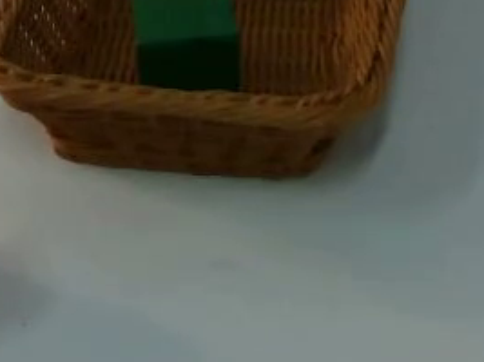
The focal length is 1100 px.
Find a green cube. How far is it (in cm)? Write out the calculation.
Location: (183, 19)
Edge pixels: (136, 41), (235, 32)
Size in the image = √((235 - 136)² + (41 - 32)²) = 99 px
Actual size ≈ 4.7 cm
Distance from the camera = focal length · actual size / size in the image = 1100 · 4.7 / 99 = 52.2 cm
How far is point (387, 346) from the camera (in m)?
0.476
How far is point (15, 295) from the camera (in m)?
0.504
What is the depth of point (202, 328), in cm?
48.7
